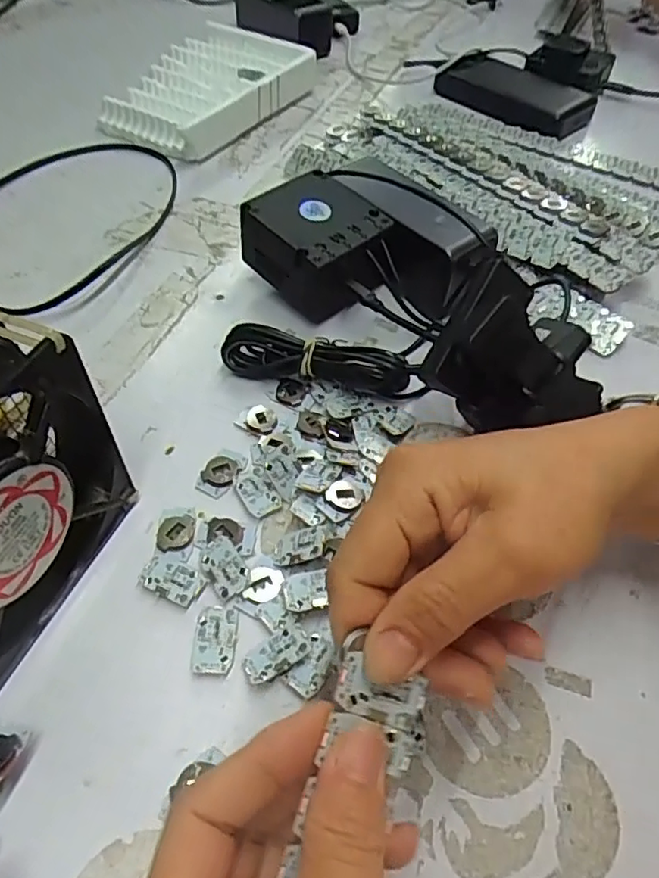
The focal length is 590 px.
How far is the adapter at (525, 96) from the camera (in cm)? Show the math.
Edges: (443, 68), (587, 125)
Real span ≈ 16.1 cm
Span in pixels = √((587 - 443)² + (125 - 68)²) = 155 px
Distance = focal length · real span / span in pixels = 590 · 16.1 / 155 = 61.3 cm
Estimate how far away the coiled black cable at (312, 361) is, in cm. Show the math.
Edges: (221, 360), (428, 388)
Real span ≈ 12.5 cm
Span in pixels = √((428 - 221)² + (388 - 360)²) = 209 px
Distance = focal length · real span / span in pixels = 590 · 12.5 / 209 = 35.3 cm
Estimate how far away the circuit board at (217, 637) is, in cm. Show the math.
Edges: (220, 606), (210, 675)
Real span ≈ 3.2 cm
Span in pixels = √((220 - 210)² + (675 - 606)²) = 70 px
Distance = focal length · real span / span in pixels = 590 · 3.2 / 70 = 27.0 cm
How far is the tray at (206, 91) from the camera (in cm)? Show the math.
Edges: (98, 124), (315, 57)
Real span ≈ 23.3 cm
Span in pixels = √((315 - 98)² + (124 - 57)²) = 227 px
Distance = focal length · real span / span in pixels = 590 · 23.3 / 227 = 60.6 cm
